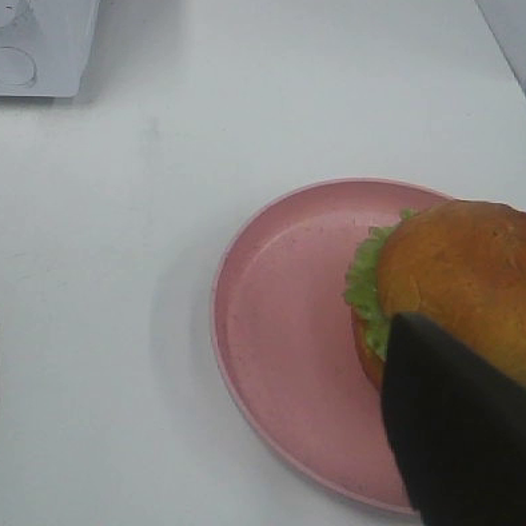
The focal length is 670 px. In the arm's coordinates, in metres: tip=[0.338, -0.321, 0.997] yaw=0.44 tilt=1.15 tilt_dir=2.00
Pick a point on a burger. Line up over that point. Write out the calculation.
Burger: pixel (479, 266)
Spot straight below the gripper: below the image
Error right in the image ≈ 0.134 m
Error up in the image ≈ 0.137 m
Image right, in the arm's axes = (cos(yaw), sin(yaw)) = (cos(0.44), sin(0.44)) = (0.905, 0.426)
Image up, in the arm's axes = (-sin(yaw), cos(yaw)) = (-0.426, 0.905)
Move = error right × image right + error up × image up = 0.134 × (0.905, 0.426) + 0.137 × (-0.426, 0.905) = (0.063, 0.181) m
New position = tip + move = (0.338, -0.321) + (0.063, 0.181) = (0.401, -0.140) m
Distance to move = √(0.063² + 0.181²) = 0.192 m
Lined up already (within 0.02 m)? 0.192 ≥ 0.02, so no
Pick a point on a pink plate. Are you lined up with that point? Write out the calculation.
Pink plate: pixel (298, 385)
Spot straight below the gripper: below the image
Error right in the image ≈ 0.063 m
Error up in the image ≈ 0.124 m
Image right, in the arm's axes = (cos(yaw), sin(yaw)) = (cos(0.44), sin(0.44)) = (0.905, 0.426)
Image up, in the arm's axes = (-sin(yaw), cos(yaw)) = (-0.426, 0.905)
Move = error right × image right + error up × image up = 0.063 × (0.905, 0.426) + 0.124 × (-0.426, 0.905) = (0.004, 0.139) m
New position = tip + move = (0.338, -0.321) + (0.004, 0.139) = (0.342, -0.182) m
Distance to move = √(0.004² + 0.139²) = 0.139 m
Lined up (within 0.02 m)? 0.139 ≥ 0.02, so no
